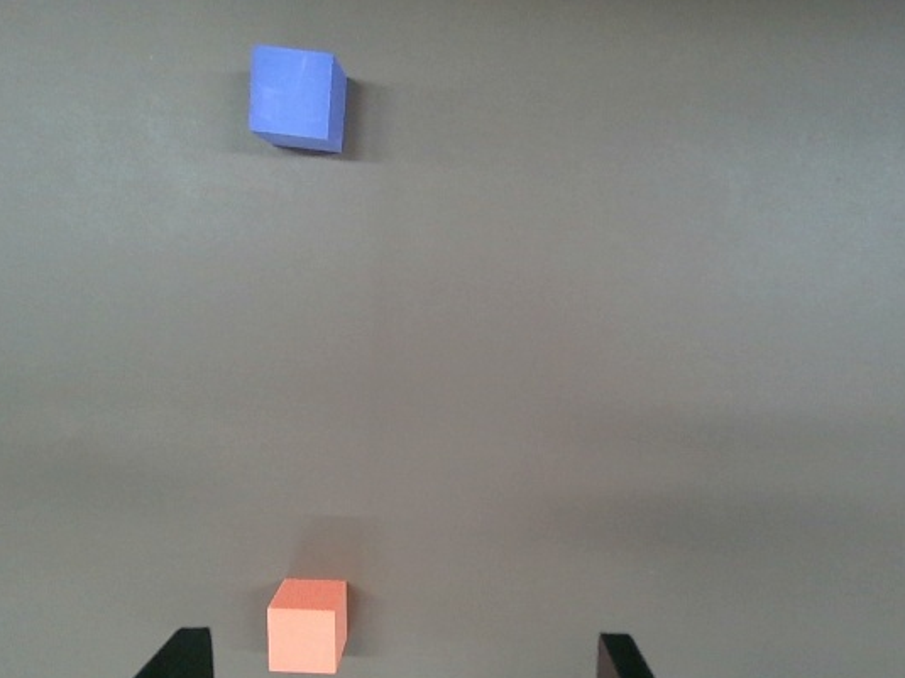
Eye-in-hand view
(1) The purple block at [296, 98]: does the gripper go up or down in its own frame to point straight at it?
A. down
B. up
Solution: B.
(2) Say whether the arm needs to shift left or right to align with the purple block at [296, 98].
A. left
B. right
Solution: A.
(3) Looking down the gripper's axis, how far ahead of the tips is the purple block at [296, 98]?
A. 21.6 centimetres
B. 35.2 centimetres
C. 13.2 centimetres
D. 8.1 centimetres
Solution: B.
